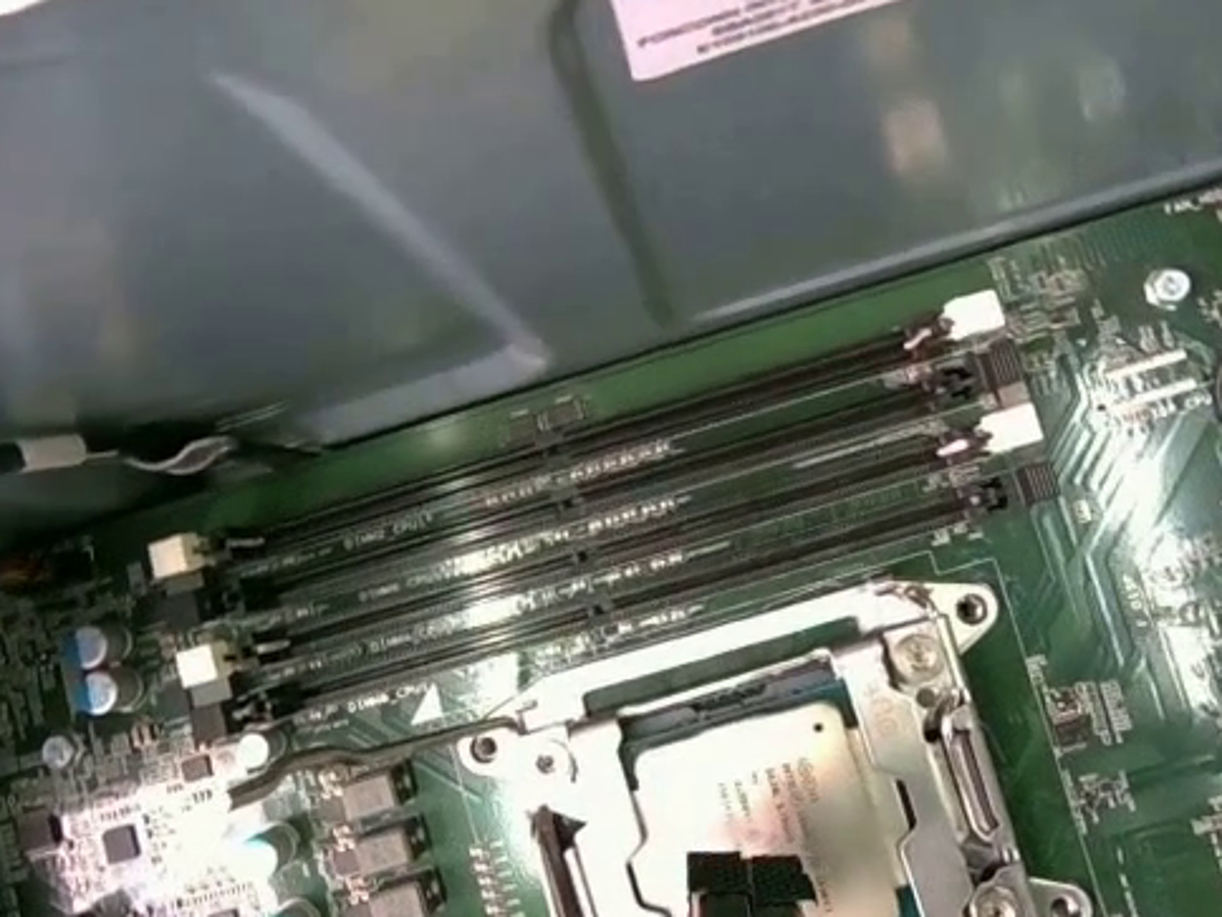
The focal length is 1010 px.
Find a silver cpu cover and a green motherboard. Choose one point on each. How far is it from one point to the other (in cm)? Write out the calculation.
Silver cpu cover: at (836, 756), depth ≈ 17.5 cm
Green motherboard: at (1162, 423), depth ≈ 18.2 cm
Gap in the image plane ≈ 8.5 cm
Depth gap = 18.2 - 17.5 = 0.7 cm
Distance = sqrt(gap in the image plane^2 + depth gap^2) = sqrt(8.5^2 + 0.7^2) = 8.5 cm
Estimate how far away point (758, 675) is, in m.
0.178
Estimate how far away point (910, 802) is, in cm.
17.4
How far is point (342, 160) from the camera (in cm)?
9.0
